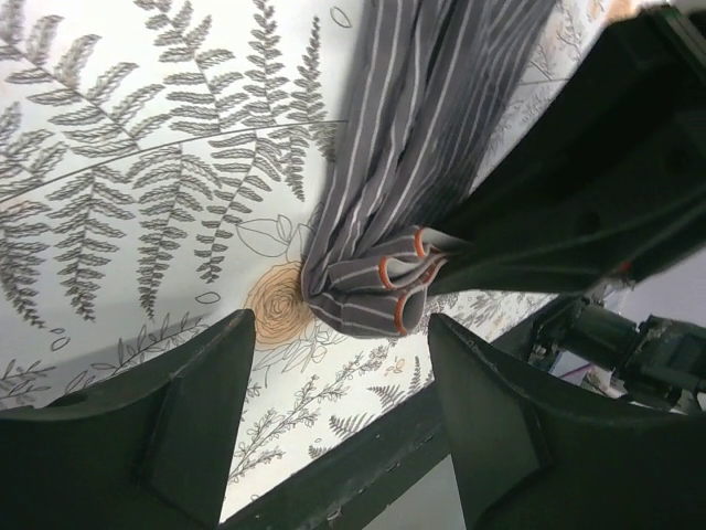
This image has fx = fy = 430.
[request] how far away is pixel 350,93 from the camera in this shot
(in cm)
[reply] 15.9cm
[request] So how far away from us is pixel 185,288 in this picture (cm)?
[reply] 14.6cm
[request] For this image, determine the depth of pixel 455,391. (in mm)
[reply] 114mm
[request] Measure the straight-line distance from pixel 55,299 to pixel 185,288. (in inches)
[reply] 1.5in
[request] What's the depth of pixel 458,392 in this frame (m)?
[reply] 0.110m
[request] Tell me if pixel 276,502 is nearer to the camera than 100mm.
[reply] no
